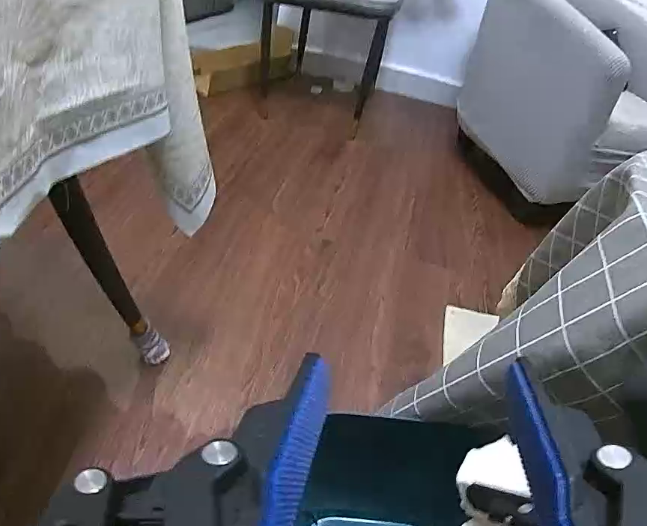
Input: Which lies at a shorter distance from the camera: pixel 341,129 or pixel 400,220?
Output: pixel 400,220
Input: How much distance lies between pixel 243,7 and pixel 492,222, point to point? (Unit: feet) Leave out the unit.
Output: 7.0
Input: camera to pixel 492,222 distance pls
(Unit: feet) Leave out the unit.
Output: 3.8
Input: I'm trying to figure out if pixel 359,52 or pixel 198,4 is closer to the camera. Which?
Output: pixel 359,52
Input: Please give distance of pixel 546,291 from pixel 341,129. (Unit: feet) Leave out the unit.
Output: 3.9
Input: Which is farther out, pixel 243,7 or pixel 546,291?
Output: pixel 243,7
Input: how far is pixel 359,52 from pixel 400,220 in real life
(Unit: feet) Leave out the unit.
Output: 2.9
